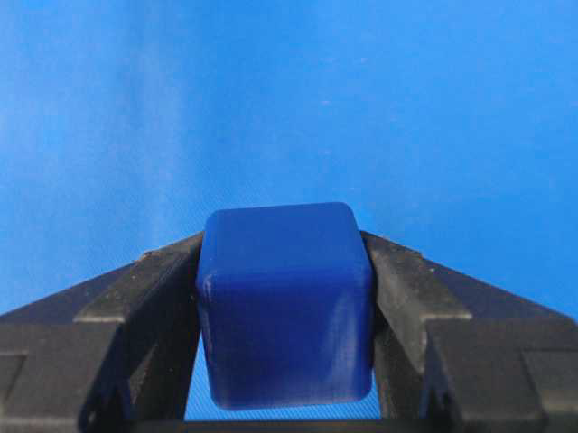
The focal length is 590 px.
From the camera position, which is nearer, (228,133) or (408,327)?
(408,327)

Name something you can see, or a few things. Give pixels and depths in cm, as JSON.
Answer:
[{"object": "small dark-blue rounded cube", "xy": [286, 308], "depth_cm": 11.7}]

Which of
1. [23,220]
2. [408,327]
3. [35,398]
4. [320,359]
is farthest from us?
[23,220]

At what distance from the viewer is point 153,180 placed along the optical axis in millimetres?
250

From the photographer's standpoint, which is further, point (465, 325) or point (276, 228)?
point (276, 228)

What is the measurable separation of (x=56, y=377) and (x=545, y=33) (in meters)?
0.254

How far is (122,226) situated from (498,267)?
0.155 metres

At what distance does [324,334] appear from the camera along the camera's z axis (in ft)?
0.395

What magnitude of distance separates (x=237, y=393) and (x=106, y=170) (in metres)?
0.154

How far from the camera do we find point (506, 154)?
9.72 inches

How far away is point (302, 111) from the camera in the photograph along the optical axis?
0.255 metres

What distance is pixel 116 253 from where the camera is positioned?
24.3 cm

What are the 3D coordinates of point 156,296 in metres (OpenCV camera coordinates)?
(-0.024, 0.014, 0.109)

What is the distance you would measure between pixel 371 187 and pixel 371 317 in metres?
0.125

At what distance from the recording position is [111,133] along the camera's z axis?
254 mm

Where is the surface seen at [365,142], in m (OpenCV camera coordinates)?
(0.034, -0.035, 0.251)

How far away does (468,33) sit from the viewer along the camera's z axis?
26.0 cm

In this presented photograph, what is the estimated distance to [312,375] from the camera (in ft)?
0.408
